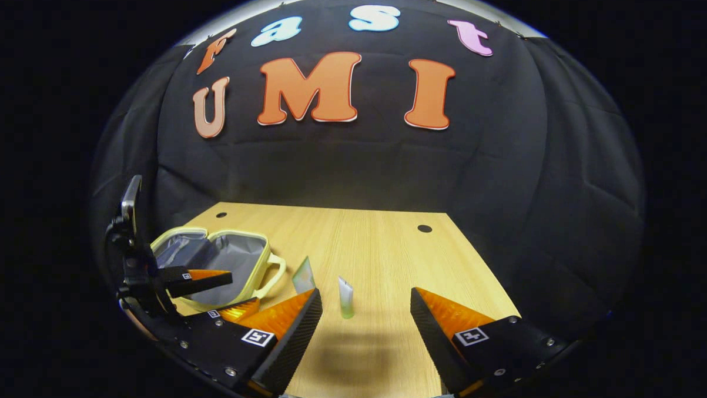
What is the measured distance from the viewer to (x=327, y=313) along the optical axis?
0.322 metres

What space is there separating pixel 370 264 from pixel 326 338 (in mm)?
256

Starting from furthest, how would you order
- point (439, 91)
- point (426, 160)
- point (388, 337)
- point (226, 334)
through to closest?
point (426, 160)
point (439, 91)
point (388, 337)
point (226, 334)

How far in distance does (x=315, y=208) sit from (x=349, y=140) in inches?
13.34

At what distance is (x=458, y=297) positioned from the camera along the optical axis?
346 mm

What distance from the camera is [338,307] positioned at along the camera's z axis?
1.110 feet

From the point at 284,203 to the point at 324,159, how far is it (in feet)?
0.925

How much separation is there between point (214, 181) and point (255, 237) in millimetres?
527

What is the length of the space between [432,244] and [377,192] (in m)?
0.285

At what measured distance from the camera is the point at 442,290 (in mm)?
376

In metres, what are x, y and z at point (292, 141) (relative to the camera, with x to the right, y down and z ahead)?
(-0.209, -0.231, 0.623)

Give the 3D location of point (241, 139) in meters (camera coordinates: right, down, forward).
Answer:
(-0.426, -0.276, 0.627)

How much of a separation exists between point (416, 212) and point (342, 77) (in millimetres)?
619

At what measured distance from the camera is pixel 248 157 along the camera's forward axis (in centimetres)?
66.9

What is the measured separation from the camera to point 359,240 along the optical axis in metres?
0.579

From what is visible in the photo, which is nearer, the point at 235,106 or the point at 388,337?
the point at 388,337

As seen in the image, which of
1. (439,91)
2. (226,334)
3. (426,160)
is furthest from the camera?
(426,160)

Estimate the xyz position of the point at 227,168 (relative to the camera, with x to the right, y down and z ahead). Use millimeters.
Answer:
(-539, -168, 701)

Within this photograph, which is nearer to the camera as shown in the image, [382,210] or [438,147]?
[438,147]

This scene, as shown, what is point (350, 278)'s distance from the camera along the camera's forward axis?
0.426 meters

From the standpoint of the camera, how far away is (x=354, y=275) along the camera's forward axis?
17.24 inches

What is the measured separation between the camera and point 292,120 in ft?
1.909

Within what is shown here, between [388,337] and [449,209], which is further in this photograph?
[449,209]
